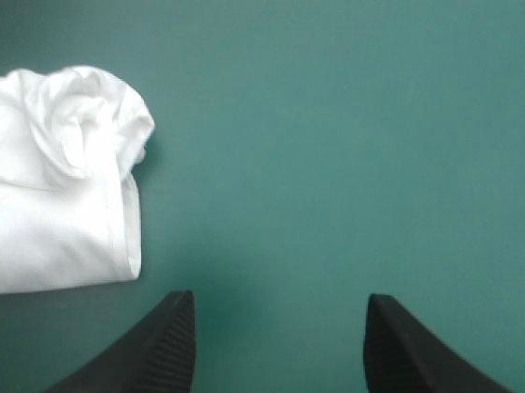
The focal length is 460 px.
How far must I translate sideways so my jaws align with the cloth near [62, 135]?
11.3 centimetres to the left
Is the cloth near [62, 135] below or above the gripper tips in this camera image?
above
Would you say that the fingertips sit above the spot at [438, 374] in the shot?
yes
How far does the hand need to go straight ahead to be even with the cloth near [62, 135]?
13.8 centimetres
